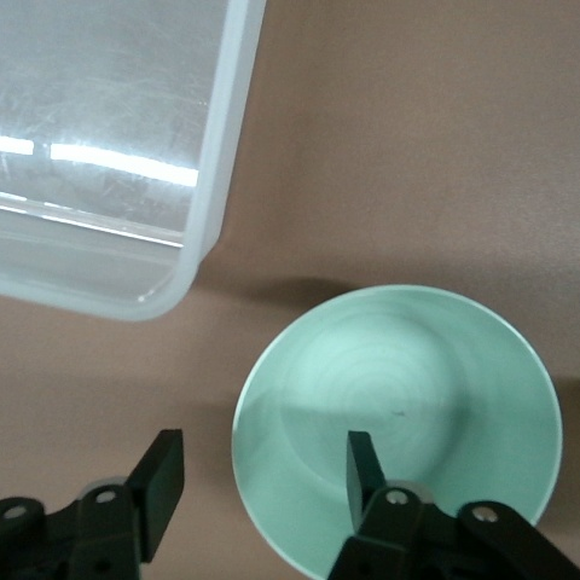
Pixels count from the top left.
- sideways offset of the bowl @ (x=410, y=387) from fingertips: Right by 6.3 cm.
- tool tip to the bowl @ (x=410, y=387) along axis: 4.9 cm.
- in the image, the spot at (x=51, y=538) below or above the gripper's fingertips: Below.
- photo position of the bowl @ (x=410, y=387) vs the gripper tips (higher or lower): Higher.
